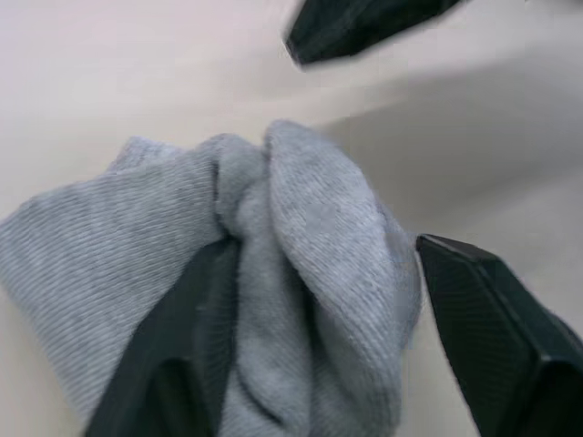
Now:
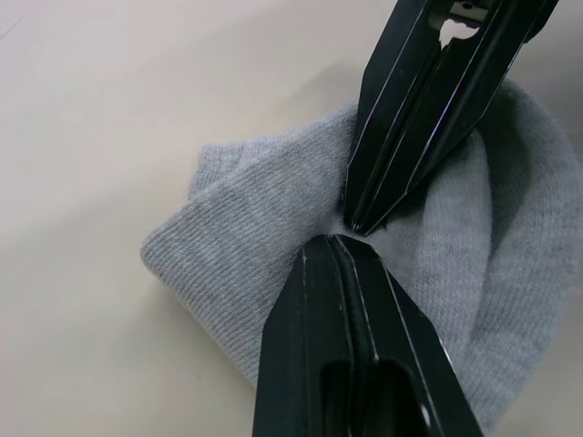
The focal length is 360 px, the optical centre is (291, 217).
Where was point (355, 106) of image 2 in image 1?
moved
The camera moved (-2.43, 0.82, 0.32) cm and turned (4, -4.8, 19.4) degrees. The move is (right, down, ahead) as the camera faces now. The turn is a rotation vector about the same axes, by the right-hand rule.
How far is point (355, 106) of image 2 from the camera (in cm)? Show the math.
Same point in image 1: it moved, so can't triangulate
Estimated depth ≈ 10.0 cm
